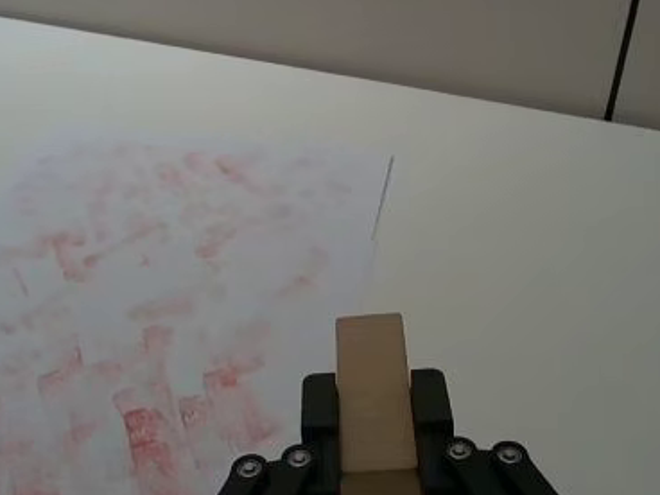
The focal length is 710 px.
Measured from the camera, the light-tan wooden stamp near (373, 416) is 6.3 inches away.
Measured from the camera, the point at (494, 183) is 15.4 inches away.
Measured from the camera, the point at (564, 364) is 11.3 inches away.
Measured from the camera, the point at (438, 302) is 12.4 inches away.
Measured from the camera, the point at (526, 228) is 14.1 inches away.
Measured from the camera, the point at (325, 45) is 19.8 inches away.
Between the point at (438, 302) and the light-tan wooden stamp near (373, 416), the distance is 6.3 inches.
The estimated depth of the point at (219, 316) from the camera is 12.0 inches.
